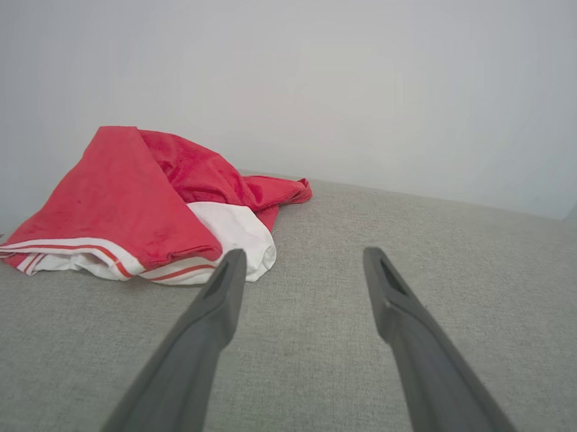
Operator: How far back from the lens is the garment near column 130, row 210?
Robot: About 9.3 in.
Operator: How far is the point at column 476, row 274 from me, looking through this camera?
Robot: About 10.8 in.
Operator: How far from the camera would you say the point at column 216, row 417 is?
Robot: About 6.9 in.
